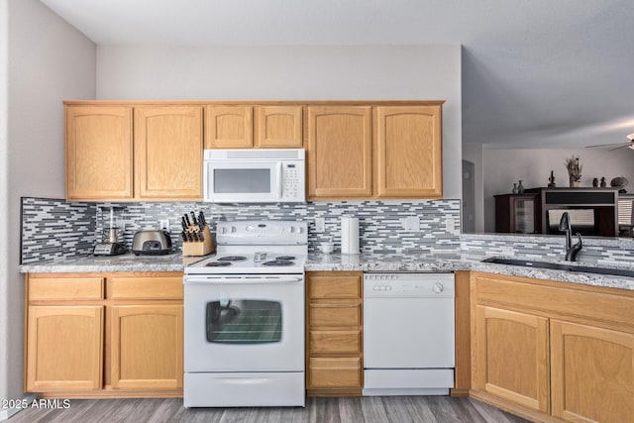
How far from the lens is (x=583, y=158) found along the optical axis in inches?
277

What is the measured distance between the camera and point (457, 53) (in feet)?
8.96

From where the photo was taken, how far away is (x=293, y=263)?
2.18 m

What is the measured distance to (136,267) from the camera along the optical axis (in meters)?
2.10

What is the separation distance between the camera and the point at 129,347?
6.86ft

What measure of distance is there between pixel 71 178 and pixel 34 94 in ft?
1.90

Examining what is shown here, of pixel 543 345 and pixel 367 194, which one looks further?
pixel 367 194

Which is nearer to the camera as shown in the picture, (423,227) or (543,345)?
(543,345)

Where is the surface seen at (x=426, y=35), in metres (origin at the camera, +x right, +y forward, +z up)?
(0.84, 2.59, 1.36)

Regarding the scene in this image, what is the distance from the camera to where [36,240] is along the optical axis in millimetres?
2193

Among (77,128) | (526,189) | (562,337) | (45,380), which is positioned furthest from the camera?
(526,189)

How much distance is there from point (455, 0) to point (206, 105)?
5.93 feet

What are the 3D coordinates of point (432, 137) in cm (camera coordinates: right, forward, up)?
(83, 243, 54)

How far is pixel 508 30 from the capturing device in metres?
2.51

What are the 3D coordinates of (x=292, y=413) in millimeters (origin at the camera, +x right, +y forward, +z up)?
(-144, 2004, -1202)

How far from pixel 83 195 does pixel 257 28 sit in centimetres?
176

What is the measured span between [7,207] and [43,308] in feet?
2.11

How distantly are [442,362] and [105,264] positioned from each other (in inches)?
87.0

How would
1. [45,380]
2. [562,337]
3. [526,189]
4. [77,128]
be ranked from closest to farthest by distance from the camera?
[562,337] → [45,380] → [77,128] → [526,189]

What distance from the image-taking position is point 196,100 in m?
2.58

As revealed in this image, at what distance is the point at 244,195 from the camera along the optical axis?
94.4 inches

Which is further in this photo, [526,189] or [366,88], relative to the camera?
[526,189]

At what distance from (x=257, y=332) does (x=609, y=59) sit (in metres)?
3.82
